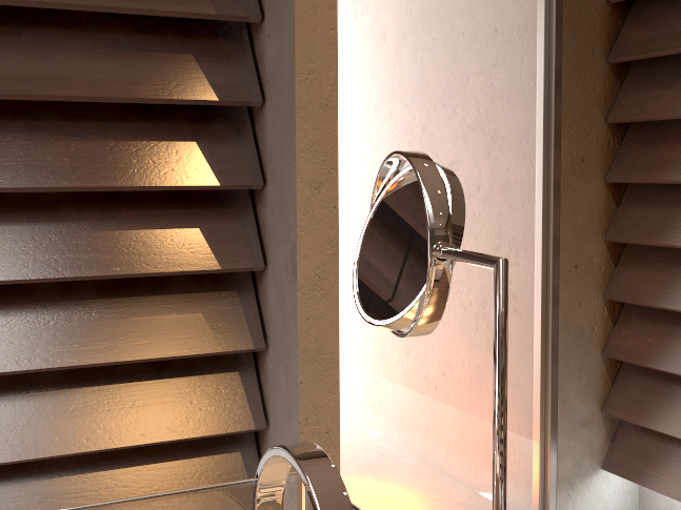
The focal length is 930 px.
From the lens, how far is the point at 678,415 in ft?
9.14

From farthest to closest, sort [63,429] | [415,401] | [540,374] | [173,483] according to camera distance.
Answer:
[540,374] → [415,401] → [173,483] → [63,429]

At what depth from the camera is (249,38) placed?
2.21 metres

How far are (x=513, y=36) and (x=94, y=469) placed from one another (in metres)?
1.74

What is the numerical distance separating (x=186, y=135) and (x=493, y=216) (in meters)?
1.11

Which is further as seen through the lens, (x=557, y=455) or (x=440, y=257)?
(x=557, y=455)

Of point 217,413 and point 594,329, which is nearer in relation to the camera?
point 217,413

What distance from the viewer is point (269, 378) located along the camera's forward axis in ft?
7.19

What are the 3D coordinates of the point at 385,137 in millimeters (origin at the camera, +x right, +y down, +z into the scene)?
(130, -339, 2675)

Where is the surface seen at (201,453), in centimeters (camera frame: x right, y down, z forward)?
(-33, 47, 221)

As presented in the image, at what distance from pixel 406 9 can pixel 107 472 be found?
1500mm

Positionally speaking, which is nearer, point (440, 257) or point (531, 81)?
point (440, 257)

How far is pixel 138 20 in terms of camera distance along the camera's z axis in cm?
210

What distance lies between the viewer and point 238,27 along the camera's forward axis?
2.20 m

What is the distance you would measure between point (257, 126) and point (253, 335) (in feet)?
1.61

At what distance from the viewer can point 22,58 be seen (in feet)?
6.37

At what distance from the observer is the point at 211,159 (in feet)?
6.96

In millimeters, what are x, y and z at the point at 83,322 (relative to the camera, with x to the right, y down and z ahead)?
(-559, 147, 2043)

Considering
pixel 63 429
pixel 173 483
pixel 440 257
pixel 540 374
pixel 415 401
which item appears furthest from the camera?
pixel 540 374

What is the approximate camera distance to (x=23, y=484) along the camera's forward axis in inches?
80.0

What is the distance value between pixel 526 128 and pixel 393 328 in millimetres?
2106

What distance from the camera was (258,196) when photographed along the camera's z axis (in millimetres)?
2208

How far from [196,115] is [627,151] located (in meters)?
1.48
